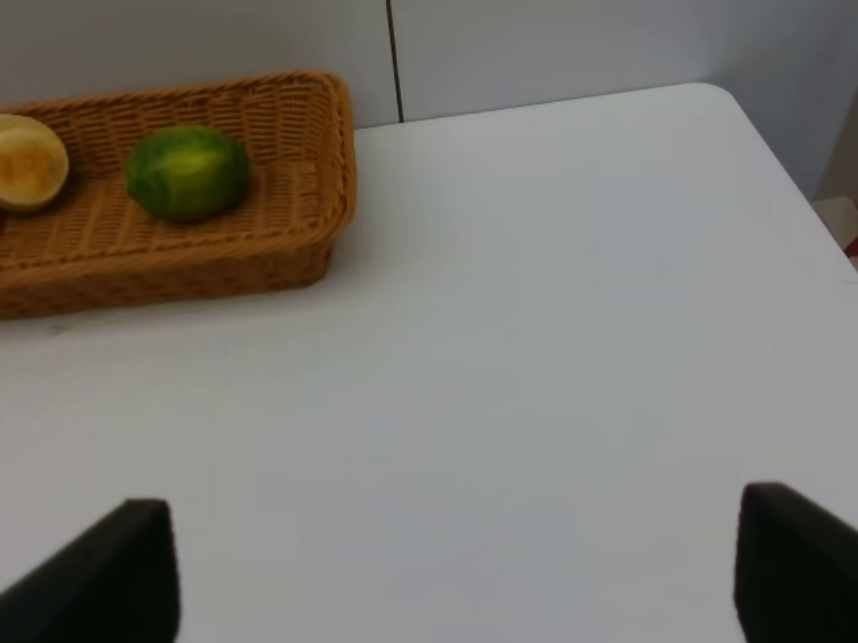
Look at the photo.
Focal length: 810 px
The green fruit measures 3.2in across.
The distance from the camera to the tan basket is 19.1in.
